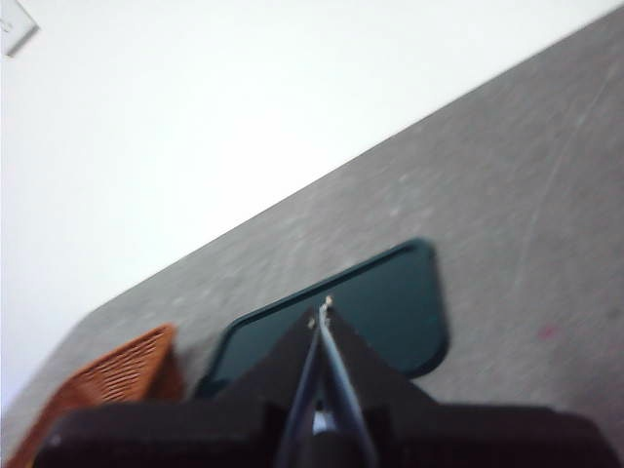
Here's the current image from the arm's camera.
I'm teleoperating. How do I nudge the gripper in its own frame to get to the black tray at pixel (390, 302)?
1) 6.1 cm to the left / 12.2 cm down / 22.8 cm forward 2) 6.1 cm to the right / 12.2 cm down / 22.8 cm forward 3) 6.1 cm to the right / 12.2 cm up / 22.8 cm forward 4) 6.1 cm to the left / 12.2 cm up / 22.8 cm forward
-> 2
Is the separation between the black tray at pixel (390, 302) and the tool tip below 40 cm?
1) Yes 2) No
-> 1
